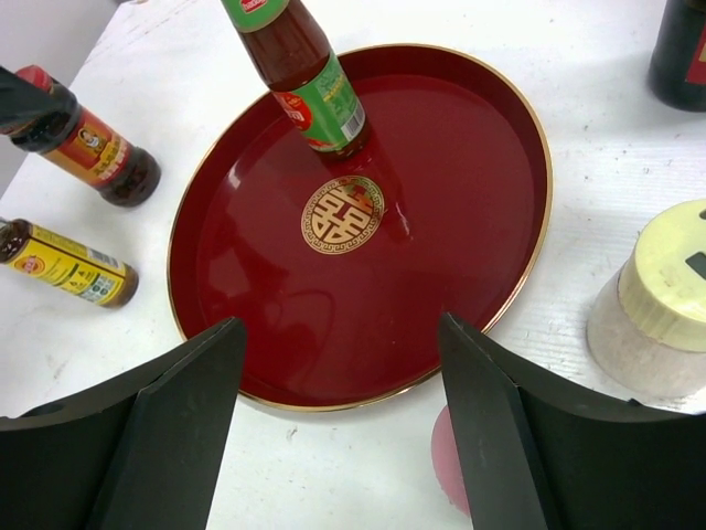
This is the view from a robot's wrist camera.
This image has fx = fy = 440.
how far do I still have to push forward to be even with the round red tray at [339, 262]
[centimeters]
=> 13.0 cm in the pointing direction.
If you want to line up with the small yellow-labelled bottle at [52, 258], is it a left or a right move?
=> Hmm, left.
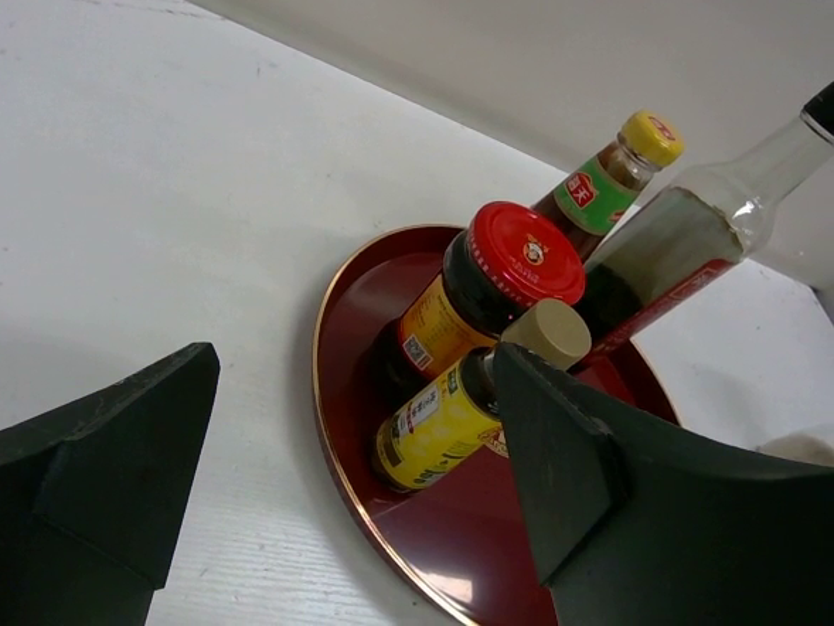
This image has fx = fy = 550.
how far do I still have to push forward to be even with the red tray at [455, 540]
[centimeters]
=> 0.9 cm in the pointing direction.
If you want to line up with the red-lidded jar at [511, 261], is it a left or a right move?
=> Hmm, right.
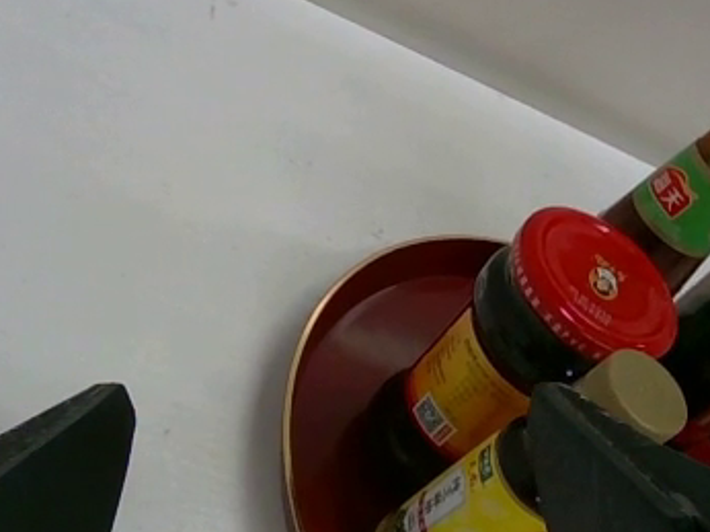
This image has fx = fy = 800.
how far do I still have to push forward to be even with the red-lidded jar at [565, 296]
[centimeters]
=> 8.8 cm in the pointing direction.
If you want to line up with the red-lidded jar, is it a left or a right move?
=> Hmm, right.
